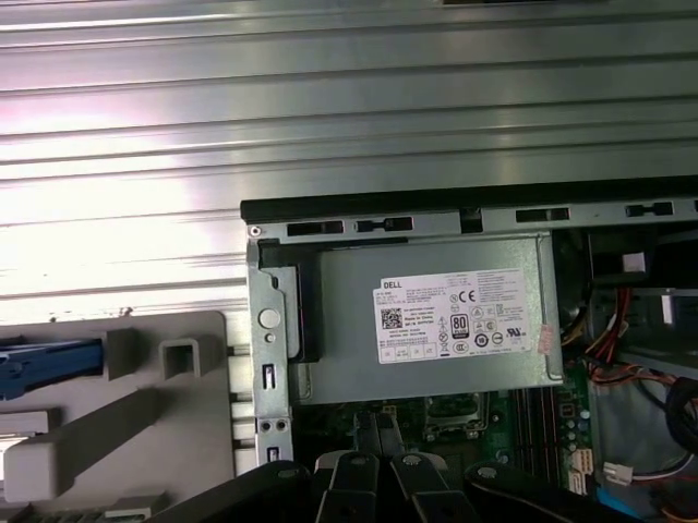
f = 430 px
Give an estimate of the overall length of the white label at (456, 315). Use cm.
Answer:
7.7 centimeters
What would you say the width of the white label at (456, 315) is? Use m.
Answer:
0.042 meters
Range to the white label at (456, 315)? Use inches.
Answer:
8.6 inches
